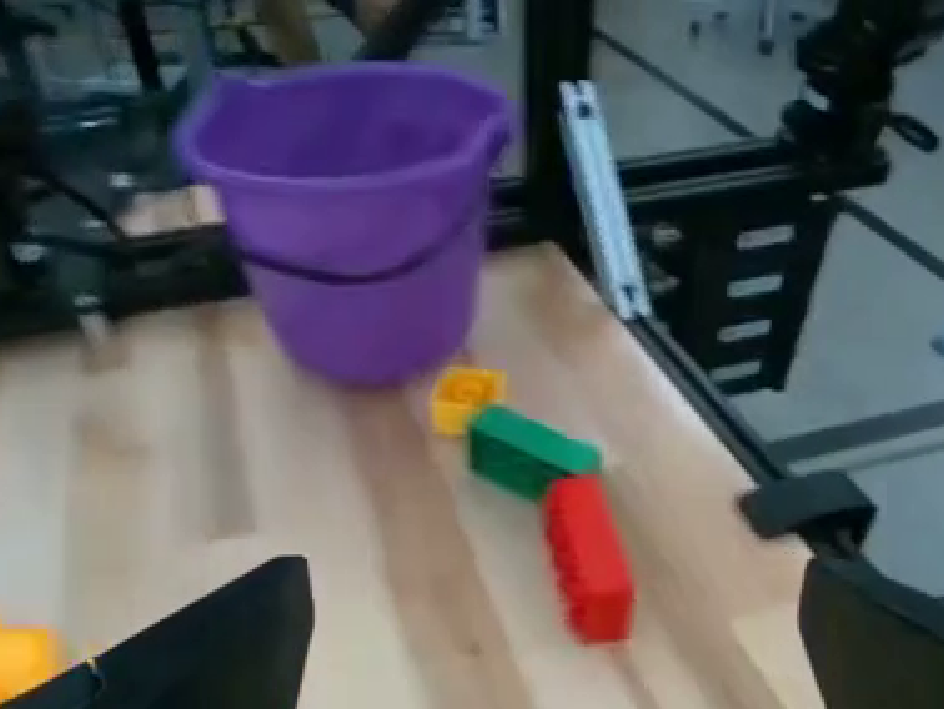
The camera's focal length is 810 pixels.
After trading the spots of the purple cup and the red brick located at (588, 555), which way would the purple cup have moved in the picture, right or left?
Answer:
Right
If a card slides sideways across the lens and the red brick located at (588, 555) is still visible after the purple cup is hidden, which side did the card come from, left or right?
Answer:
Left
